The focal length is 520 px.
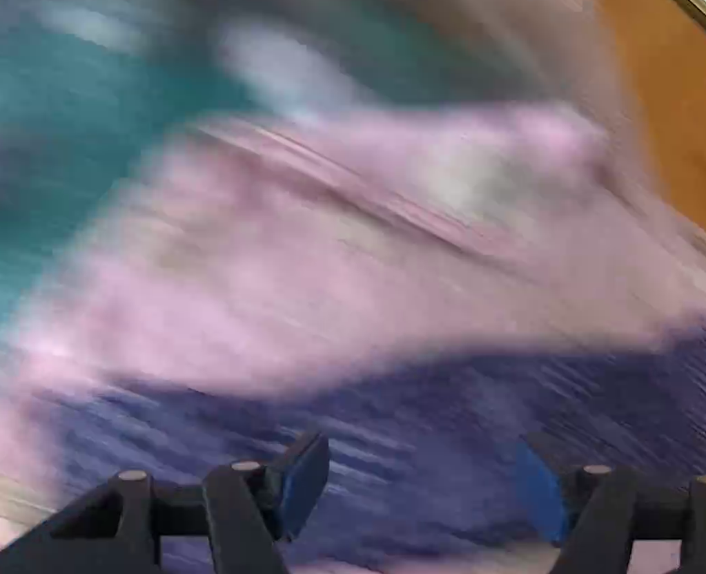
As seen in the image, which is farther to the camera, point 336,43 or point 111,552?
point 336,43

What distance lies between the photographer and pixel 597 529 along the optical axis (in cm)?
6.7

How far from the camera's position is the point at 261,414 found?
243 millimetres

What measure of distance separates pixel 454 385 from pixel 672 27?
15.56 inches

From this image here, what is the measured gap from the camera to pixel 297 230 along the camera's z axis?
307 millimetres

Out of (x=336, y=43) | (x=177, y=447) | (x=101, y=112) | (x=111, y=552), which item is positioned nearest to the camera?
(x=111, y=552)

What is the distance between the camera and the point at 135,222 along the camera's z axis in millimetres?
271

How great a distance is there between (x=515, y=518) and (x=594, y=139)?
354mm

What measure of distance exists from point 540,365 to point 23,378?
316 millimetres

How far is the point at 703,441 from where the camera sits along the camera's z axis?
35.6 cm

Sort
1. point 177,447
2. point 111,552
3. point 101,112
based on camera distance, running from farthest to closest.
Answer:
point 101,112 > point 177,447 > point 111,552

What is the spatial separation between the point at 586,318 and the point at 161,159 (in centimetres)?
33.2

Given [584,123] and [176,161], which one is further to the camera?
[584,123]

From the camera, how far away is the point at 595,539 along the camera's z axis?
65 millimetres

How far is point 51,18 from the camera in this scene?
24.7 centimetres

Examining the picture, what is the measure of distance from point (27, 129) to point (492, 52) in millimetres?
365

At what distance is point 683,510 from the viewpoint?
0.07 m

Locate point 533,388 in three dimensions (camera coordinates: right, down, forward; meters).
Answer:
(0.119, 0.067, 0.320)

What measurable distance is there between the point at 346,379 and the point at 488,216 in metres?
0.17

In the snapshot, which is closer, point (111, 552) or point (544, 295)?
point (111, 552)

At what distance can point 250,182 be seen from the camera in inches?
11.58

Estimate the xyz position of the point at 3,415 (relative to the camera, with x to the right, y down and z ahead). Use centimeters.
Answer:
(-16.8, 5.4, 19.5)

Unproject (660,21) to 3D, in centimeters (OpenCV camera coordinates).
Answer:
(27.5, -26.0, 37.1)
